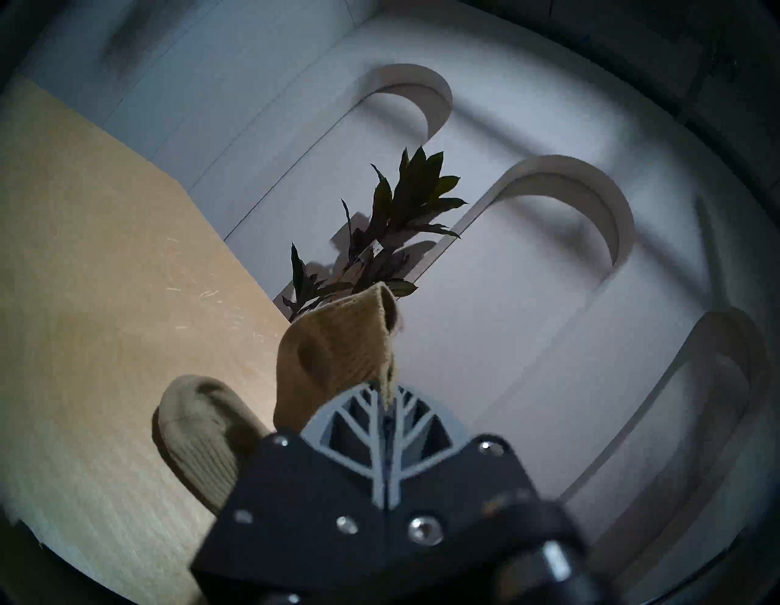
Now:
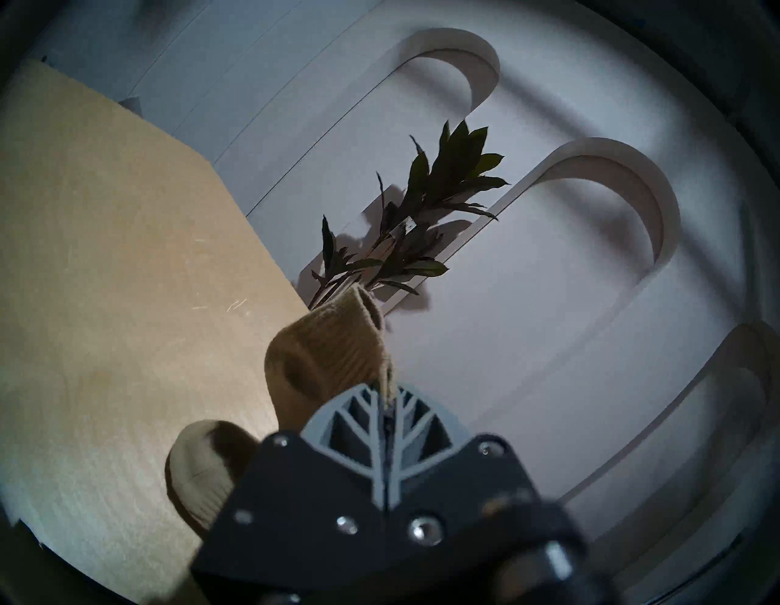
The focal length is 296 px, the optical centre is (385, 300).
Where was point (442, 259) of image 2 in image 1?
[411, 279]
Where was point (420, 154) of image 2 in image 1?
[381, 181]
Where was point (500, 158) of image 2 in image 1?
[457, 179]
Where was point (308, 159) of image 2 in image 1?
[274, 192]
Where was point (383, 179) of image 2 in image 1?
[348, 207]
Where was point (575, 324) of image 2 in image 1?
[544, 331]
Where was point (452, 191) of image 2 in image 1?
[415, 214]
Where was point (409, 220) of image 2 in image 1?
[376, 243]
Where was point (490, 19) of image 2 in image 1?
[441, 51]
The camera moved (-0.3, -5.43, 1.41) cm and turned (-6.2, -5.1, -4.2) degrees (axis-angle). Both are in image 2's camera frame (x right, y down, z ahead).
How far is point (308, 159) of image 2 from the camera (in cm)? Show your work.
Match in image 1: (274, 192)
Lens distortion: small
With the camera's turn undone = (274, 192) rotated by (6.2, 5.1, 4.2) degrees = (308, 151)
Disparity in y = 151 − 159 = -8 px, too small to triangulate
Depth ≈ 204.6 cm
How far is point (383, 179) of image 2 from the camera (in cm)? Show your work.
Match in image 1: (348, 207)
Lens distortion: small
With the camera's turn undone = (348, 207) rotated by (6.2, 5.1, 4.2) degrees = (382, 170)
Disparity in y = 170 − 179 = -9 px, too small to triangulate
Depth ≈ 185.3 cm
